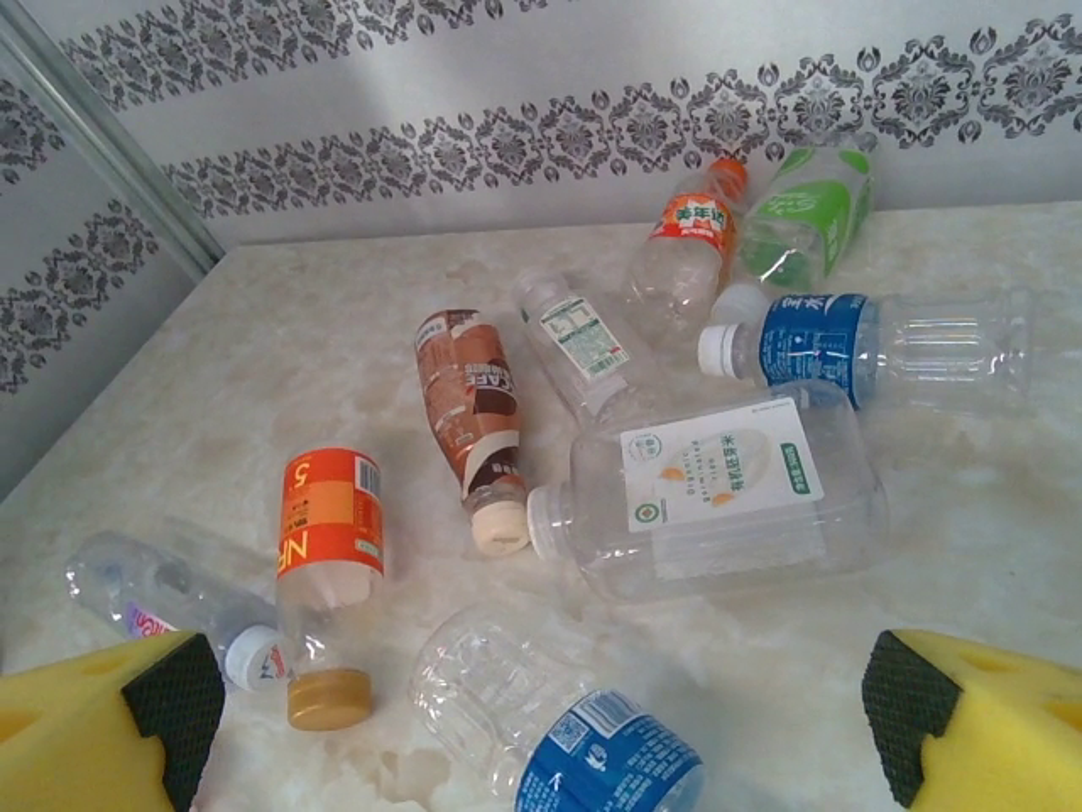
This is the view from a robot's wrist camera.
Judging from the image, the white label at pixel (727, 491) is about 8.6 cm long.
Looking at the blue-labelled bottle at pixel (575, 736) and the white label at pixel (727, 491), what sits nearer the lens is the blue-labelled bottle.
